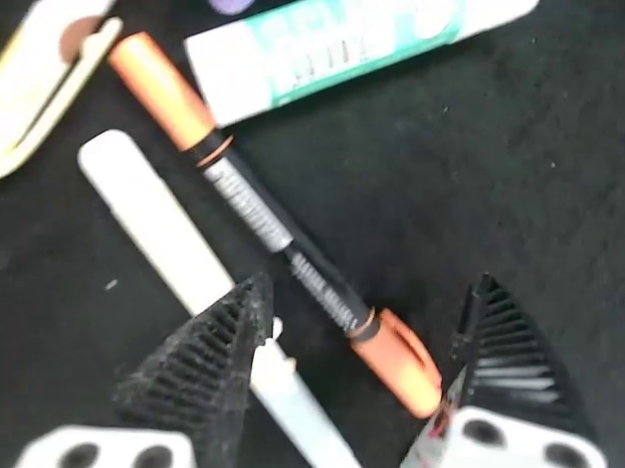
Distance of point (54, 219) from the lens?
11.6 centimetres.

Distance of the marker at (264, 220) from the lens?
12.2 centimetres.

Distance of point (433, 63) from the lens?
12.9 centimetres.

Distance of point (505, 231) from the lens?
15.2 centimetres.

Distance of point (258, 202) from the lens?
12.0 centimetres.

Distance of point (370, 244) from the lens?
14.1 centimetres.

